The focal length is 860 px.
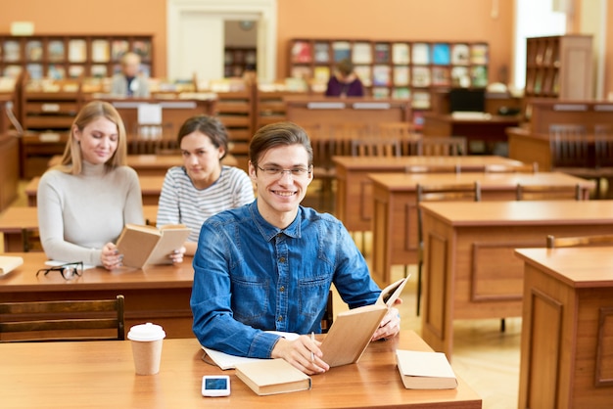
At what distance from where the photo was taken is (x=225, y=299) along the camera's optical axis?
222 centimetres

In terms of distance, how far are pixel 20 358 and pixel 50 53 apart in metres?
12.2

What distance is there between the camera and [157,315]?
330 cm

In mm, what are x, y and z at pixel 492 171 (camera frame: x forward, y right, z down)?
(6457, 1388, -245)

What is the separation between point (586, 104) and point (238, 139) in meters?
4.49

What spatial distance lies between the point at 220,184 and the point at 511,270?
1.71m

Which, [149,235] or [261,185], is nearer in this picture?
[261,185]

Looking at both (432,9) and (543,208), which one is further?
(432,9)

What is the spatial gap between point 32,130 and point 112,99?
313 cm

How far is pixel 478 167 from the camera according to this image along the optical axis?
22.5 ft

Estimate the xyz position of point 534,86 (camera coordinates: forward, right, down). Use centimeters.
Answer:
(1321, 348, -181)

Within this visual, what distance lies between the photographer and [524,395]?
3.48m

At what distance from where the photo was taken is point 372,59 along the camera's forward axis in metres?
14.6

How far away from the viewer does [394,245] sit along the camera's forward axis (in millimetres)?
5816

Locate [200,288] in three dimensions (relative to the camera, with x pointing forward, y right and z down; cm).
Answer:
(222, -27, 22)

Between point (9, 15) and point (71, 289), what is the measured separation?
39.1ft

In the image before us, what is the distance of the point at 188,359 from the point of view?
2.17m

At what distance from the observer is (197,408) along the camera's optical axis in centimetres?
186

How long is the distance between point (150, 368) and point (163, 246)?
1.23 metres

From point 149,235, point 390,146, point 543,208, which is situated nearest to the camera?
point 149,235

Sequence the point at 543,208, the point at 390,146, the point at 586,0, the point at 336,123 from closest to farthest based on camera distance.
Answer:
the point at 543,208 → the point at 390,146 → the point at 336,123 → the point at 586,0

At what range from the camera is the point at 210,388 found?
1.95 m

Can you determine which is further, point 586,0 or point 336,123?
point 586,0
